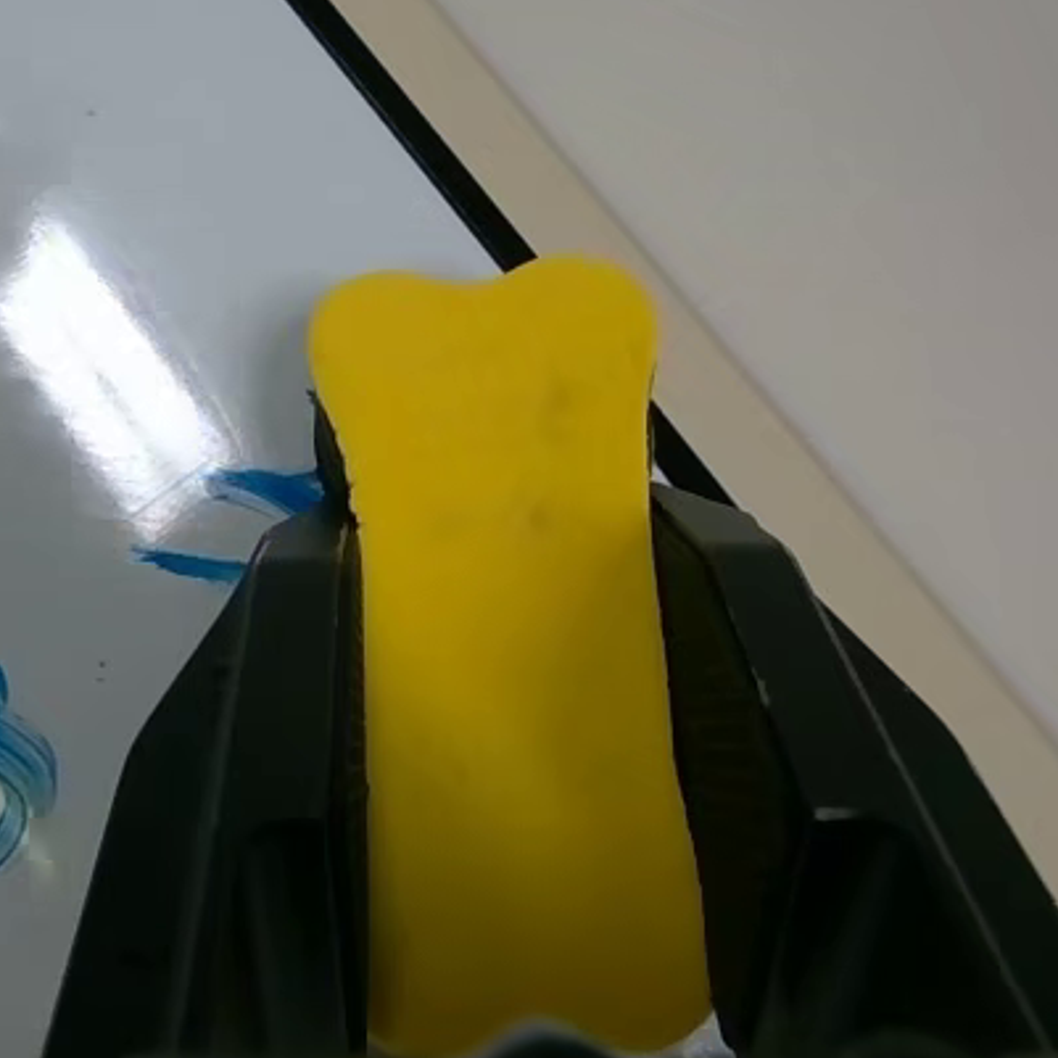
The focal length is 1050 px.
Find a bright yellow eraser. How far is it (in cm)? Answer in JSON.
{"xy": [534, 893], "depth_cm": 7.6}
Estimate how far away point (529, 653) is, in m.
0.084
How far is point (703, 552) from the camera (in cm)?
8.0
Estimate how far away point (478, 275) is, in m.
0.115
